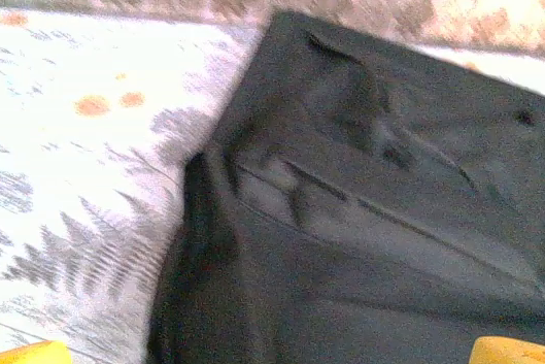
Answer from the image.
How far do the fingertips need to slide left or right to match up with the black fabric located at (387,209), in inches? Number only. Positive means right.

2.9

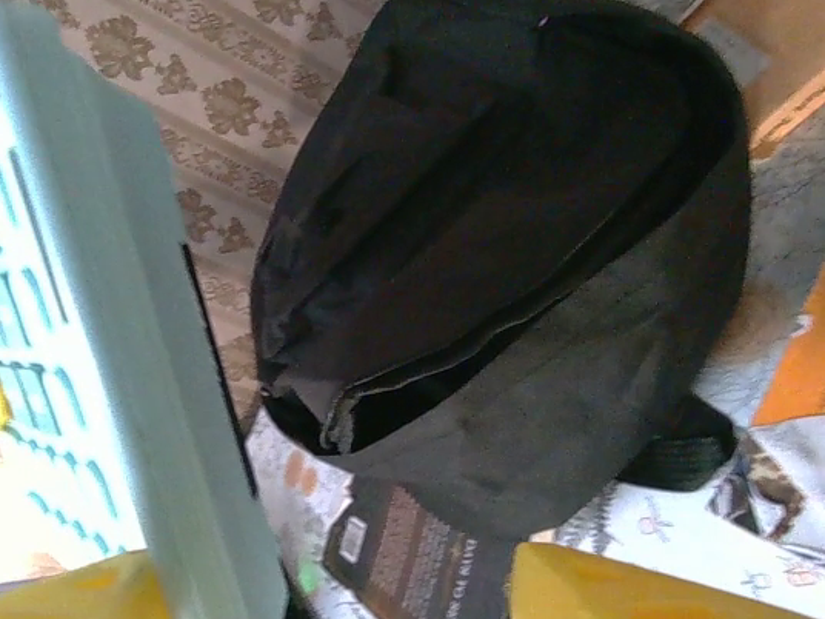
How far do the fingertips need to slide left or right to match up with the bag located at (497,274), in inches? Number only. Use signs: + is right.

2.7

